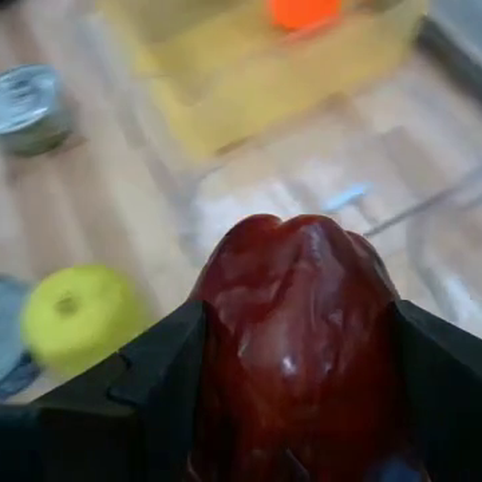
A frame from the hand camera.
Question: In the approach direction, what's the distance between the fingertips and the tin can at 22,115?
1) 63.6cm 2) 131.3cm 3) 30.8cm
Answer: 3

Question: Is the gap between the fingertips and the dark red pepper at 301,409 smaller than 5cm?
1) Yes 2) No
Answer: 1

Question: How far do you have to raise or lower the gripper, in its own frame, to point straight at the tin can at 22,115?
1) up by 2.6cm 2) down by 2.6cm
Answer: 1

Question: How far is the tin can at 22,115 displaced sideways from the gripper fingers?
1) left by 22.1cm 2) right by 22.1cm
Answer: 1

